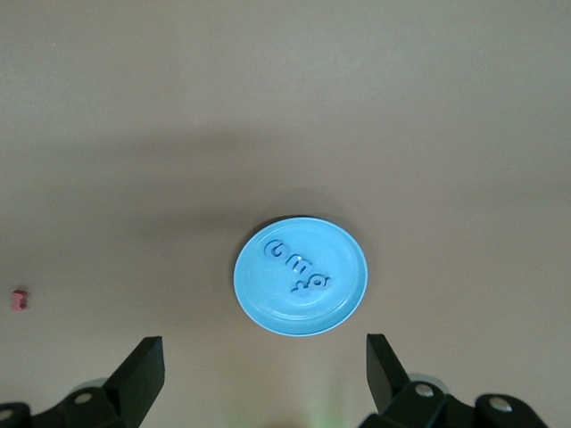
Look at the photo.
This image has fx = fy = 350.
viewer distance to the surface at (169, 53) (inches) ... 16.9
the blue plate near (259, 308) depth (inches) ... 21.0
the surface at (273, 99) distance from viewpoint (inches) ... 17.8
